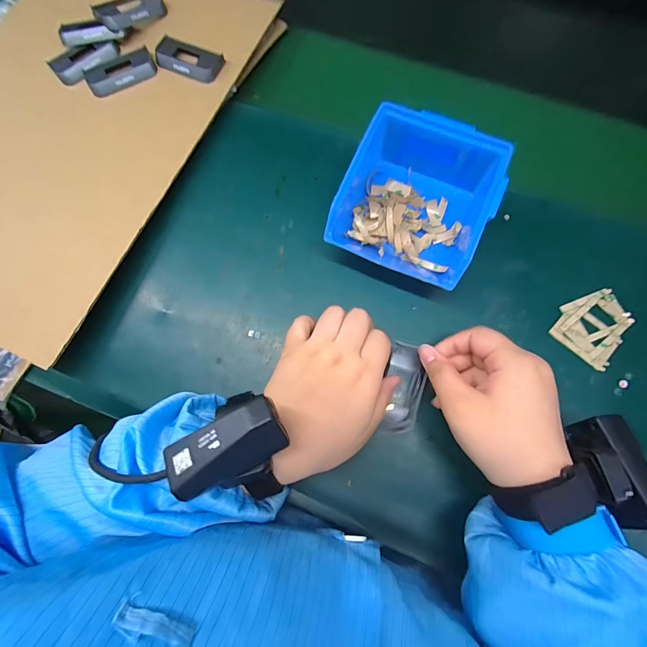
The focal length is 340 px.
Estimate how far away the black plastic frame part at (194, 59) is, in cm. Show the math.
Opposite edges: (155, 49), (220, 71)
True span ≈ 7.6 cm
Apparent span = √((220 - 155)² + (71 - 49)²) = 69 px
Distance from the camera = focal length · true span / apparent span = 340 · 7.6 / 69 = 37.4 cm
